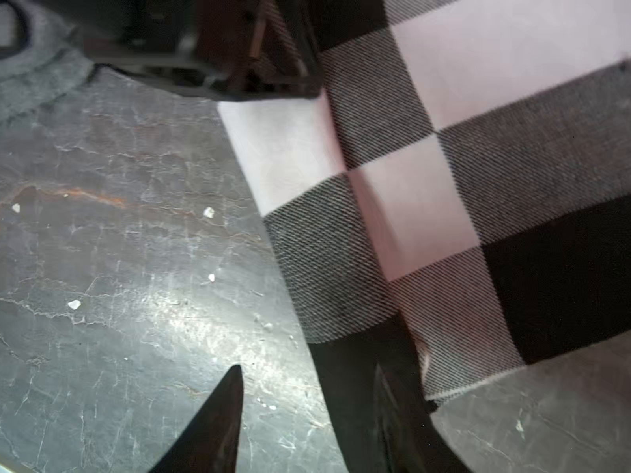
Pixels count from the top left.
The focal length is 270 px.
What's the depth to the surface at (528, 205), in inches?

around 7.1in

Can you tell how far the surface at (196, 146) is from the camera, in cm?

around 19.3cm

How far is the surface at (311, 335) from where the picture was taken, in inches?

around 6.4in

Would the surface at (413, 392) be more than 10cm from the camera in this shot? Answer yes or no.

yes

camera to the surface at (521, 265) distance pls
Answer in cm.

around 18.1cm

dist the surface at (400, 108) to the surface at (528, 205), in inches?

around 4.1in

